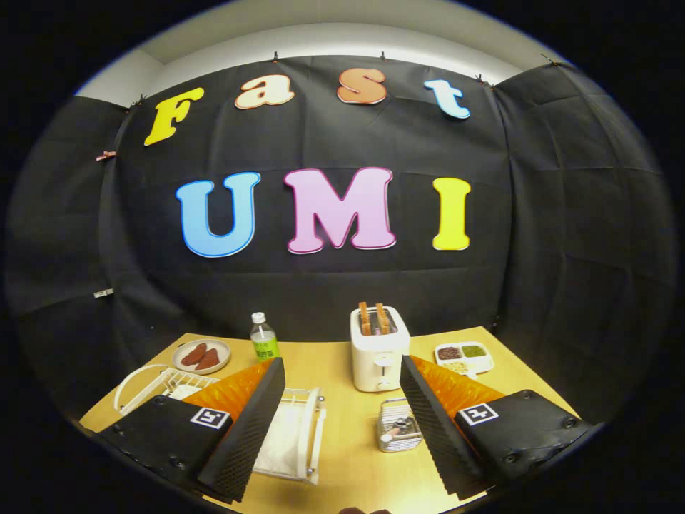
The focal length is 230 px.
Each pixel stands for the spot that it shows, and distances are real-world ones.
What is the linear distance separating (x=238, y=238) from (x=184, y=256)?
0.761 feet

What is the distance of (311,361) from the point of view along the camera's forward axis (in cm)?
59.0

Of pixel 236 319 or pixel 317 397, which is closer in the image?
pixel 317 397

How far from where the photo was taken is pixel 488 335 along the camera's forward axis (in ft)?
2.043

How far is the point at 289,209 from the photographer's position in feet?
2.296

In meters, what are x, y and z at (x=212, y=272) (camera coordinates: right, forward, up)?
(-0.438, 0.704, -0.055)

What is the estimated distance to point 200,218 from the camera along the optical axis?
675 millimetres

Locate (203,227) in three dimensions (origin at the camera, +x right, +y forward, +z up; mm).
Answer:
(-466, 679, 118)

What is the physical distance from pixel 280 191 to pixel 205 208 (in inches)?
10.52

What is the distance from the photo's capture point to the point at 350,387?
468 millimetres

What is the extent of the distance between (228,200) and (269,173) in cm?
16.7

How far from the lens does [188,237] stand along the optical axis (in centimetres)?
67.8

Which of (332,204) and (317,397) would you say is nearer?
(317,397)

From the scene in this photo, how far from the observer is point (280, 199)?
694mm

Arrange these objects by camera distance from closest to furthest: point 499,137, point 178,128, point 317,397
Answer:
point 317,397, point 178,128, point 499,137

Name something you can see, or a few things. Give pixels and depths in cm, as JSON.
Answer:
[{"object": "counter", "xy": [339, 364], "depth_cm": 57.0}, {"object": "spoon", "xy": [401, 425], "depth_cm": 29.2}]

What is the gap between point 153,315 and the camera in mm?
693

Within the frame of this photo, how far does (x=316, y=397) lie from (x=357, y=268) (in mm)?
477
